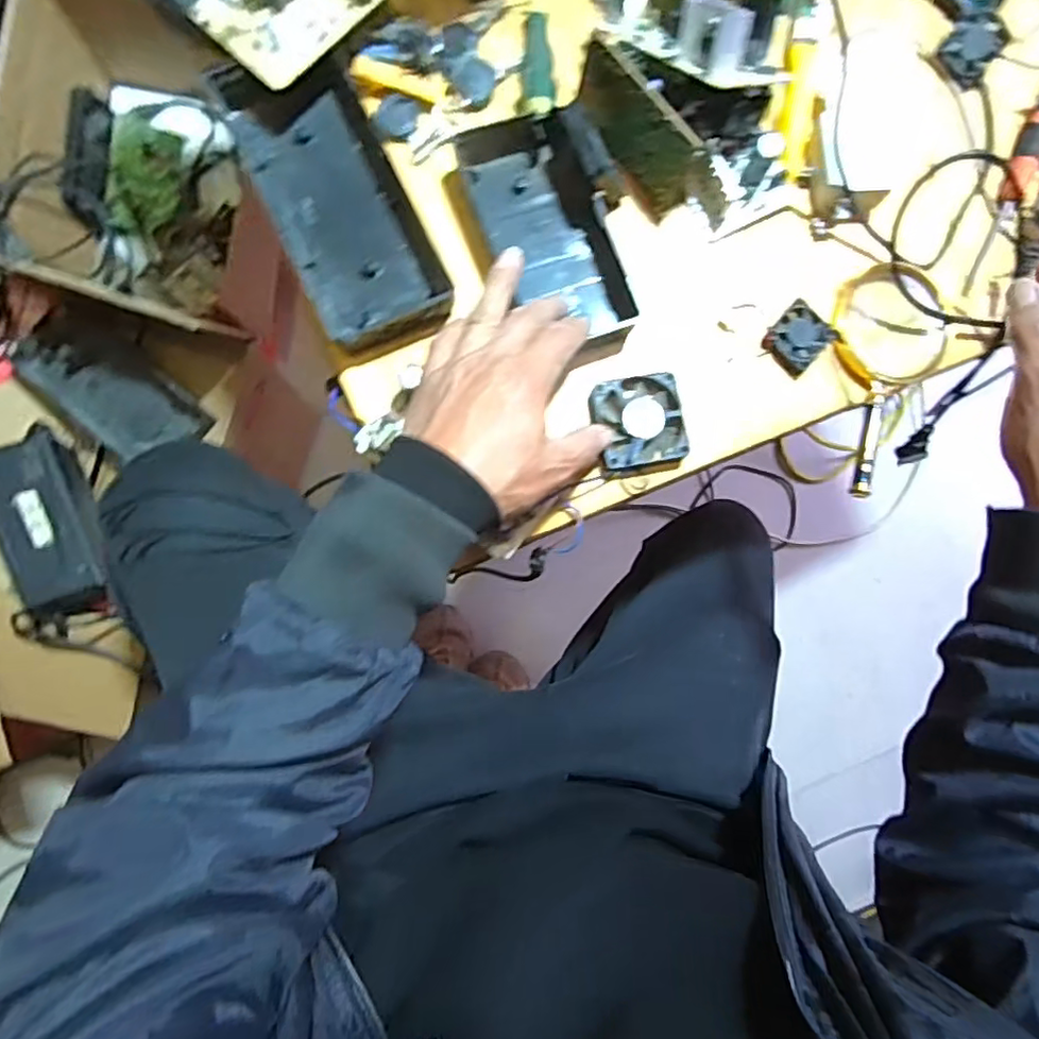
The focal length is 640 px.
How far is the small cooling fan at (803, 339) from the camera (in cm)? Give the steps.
Opposite edges: (819, 316), (775, 362)
Actual size ≈ 4.6 cm
Size in pixels = √((819 − 775)² + (362 − 316)²) = 64 px
Depth = focal length × actual size ÷ size in pixels = 640 × 4.6 ÷ 64 = 46.0 cm
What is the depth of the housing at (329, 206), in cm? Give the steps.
Opposite edges: (237, 67), (380, 346)
Actual size ≈ 19.8 cm
Size in pixels = √((380 − 237)² + (346 − 67)²) = 314 px
Depth = focal length × actual size ÷ size in pixels = 640 × 19.8 ÷ 314 = 40.4 cm
